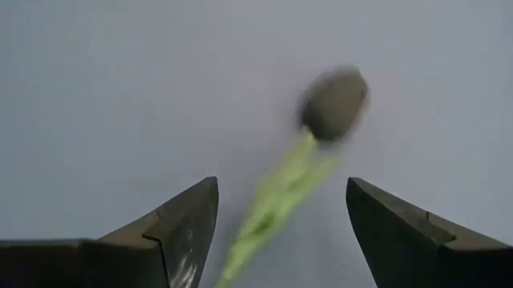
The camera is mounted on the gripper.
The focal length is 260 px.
left or right the bud at (334, 102):
right
finger alignment to the stem at (268, 215) (mm):
5 to the left / 40 down
gripper advance to level with the bud at (334, 102) (mm):
67
tool tip to the stem at (268, 215) along axis (mm):
37
